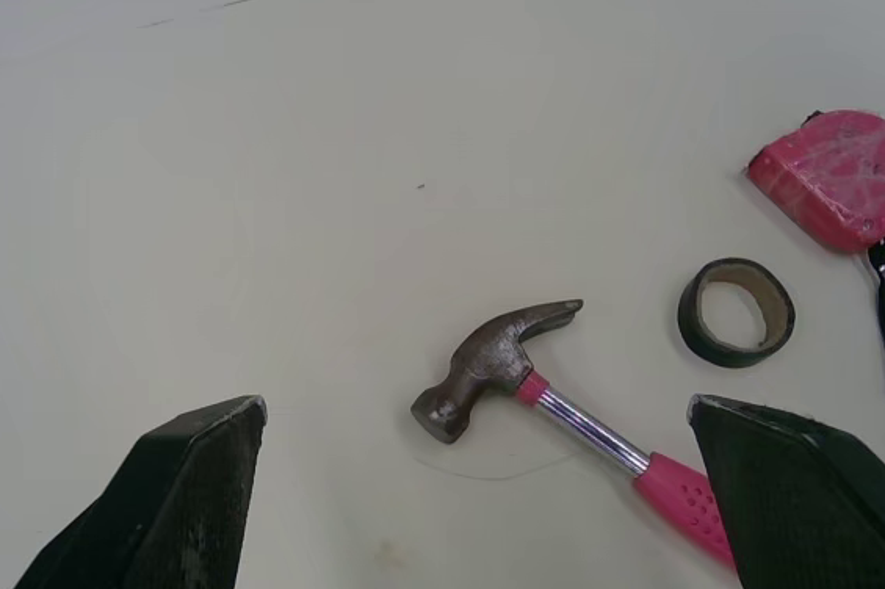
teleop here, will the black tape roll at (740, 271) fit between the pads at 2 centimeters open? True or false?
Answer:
false
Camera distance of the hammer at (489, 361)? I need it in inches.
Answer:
Around 8.8 inches.
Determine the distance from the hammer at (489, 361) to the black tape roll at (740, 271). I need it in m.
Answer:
Roughly 0.112 meters in a straight line.
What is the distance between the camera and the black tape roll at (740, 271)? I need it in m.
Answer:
The camera is 0.246 meters from the black tape roll at (740, 271).
